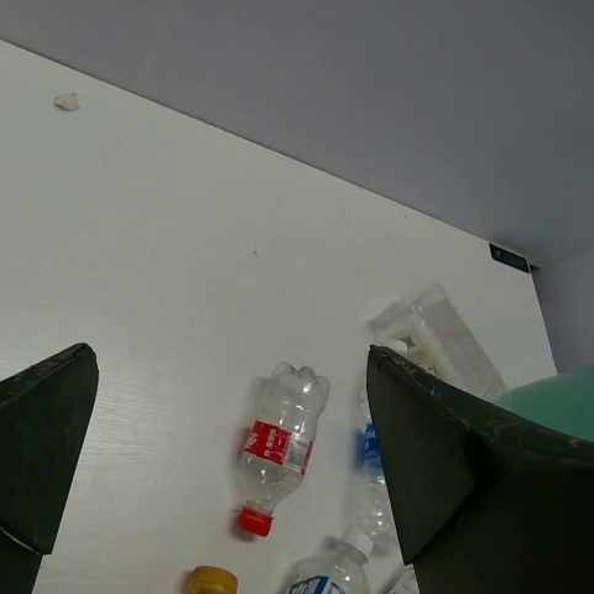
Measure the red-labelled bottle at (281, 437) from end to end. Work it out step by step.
Actual size ≈ 15.6 cm
Opposite edges: (251, 531), (305, 367)
Size in the image = √((305 − 251)² + (531 − 367)²) = 173 px
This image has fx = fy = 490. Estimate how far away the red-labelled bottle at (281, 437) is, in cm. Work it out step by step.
Depth = focal length × actual size ÷ size in the image = 490 × 15.6 ÷ 173 = 44.2 cm
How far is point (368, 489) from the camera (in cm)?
53.3
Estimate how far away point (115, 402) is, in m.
0.43
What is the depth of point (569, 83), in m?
0.55
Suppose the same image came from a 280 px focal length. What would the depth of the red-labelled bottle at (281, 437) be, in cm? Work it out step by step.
Depth = focal length × actual size ÷ size in the image = 280 × 15.6 ÷ 173 = 25.2 cm
